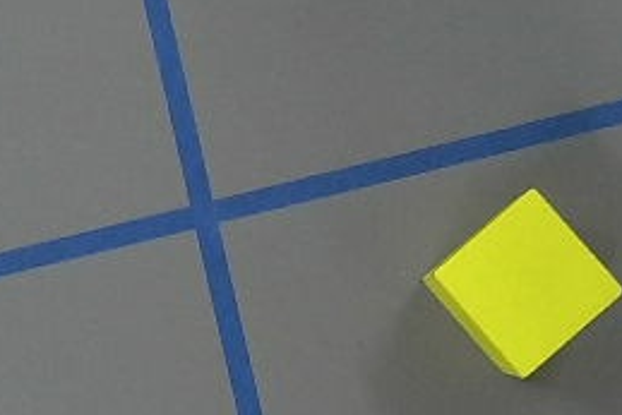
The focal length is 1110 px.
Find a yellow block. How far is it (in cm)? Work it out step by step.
Pixel: (527, 284)
Opposite edges: (470, 332), (579, 237)
Span in pixels = sqrt((579 - 470)^2 + (332 - 237)^2) = 145 px
Actual span: about 5.4 cm
Depth = focal length * actual span / span in pixels = 1110 * 5.4 / 145 = 41.3 cm
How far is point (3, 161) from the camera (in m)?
0.48
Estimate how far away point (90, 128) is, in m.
0.48
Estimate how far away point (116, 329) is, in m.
0.47
